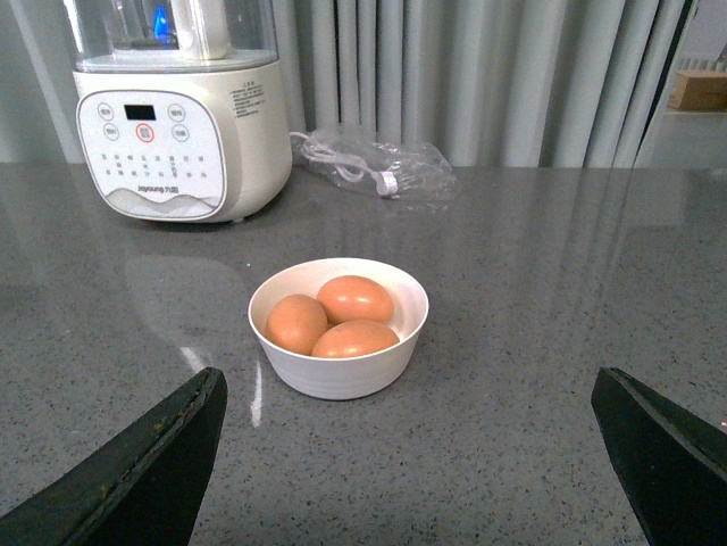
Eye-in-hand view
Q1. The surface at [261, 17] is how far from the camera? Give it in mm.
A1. about 582 millimetres

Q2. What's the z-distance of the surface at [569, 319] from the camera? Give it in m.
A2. about 0.366 metres

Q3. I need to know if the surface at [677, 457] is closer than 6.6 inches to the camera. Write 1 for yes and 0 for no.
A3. 1

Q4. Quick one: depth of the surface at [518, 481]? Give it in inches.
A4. about 9.4 inches

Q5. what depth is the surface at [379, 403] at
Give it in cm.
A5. about 28.9 centimetres

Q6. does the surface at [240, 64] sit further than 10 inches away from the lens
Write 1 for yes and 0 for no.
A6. 1

